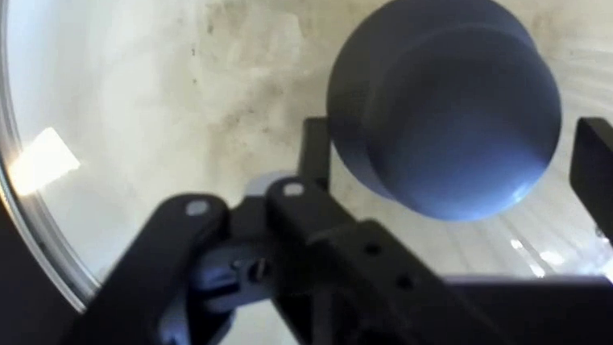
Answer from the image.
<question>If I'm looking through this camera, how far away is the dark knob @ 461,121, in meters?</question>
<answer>It's 0.150m away.</answer>
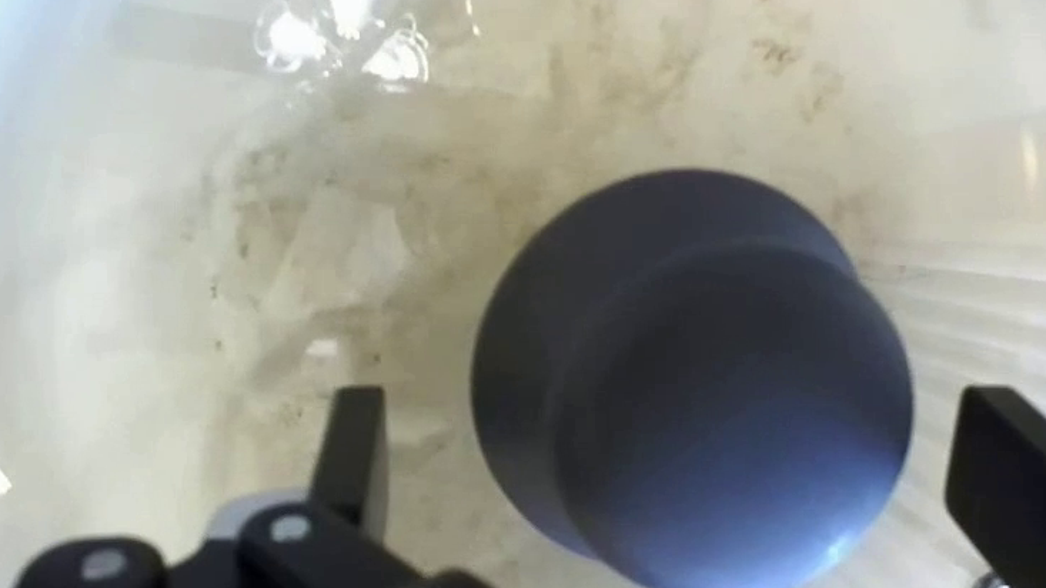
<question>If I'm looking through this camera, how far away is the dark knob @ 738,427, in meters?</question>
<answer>It's 0.141m away.</answer>
